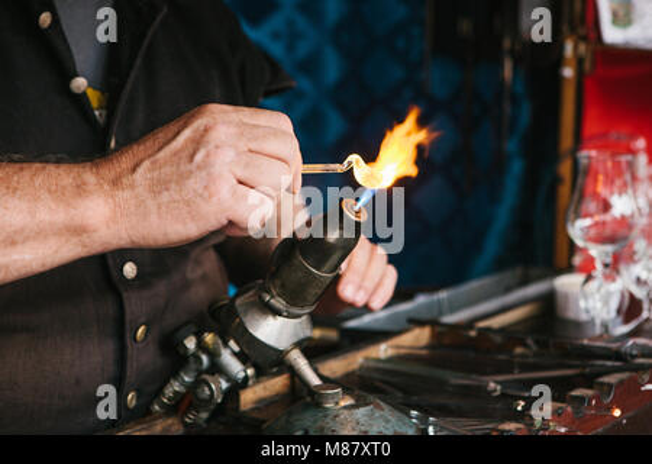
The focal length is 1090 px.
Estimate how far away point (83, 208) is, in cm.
58.3
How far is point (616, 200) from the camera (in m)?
0.853
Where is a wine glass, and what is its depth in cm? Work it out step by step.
Position in the image: (603, 226)
Opposite edges: (603, 331), (604, 147)
Size in the image = sqrt((604 - 603)**2 + (331 - 147)**2) = 184 px
Actual size ~ 14.5 cm
Depth = focal length * actual size / size in the image = 1090 * 14.5 / 184 = 85.9 cm
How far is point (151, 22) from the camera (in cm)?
76.5
